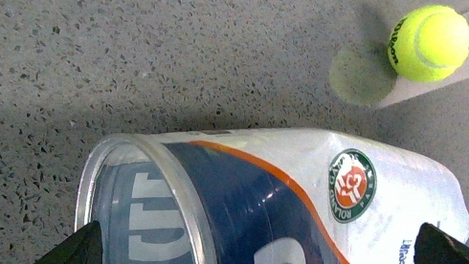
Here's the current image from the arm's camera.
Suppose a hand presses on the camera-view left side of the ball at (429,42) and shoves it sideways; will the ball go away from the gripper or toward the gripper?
away from the gripper

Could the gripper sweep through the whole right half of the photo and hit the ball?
yes

